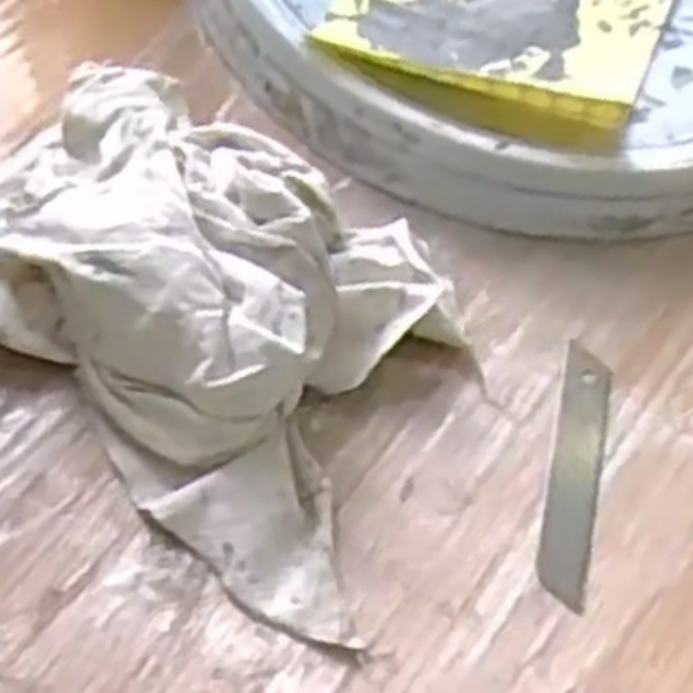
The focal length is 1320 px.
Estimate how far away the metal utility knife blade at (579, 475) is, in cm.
45.7
